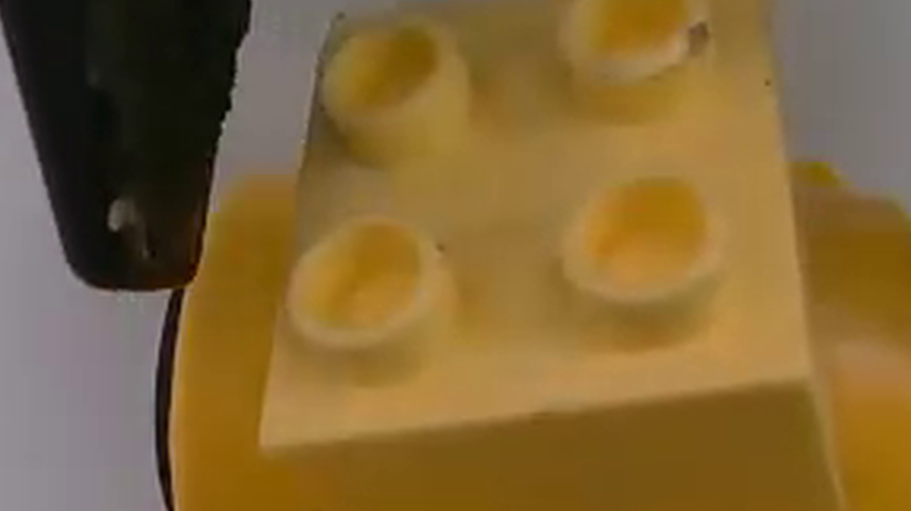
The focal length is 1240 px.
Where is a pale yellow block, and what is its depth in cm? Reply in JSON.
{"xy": [550, 233], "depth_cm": 7.8}
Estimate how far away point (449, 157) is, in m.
0.08
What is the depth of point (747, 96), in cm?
7.9
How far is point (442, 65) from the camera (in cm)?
8.2
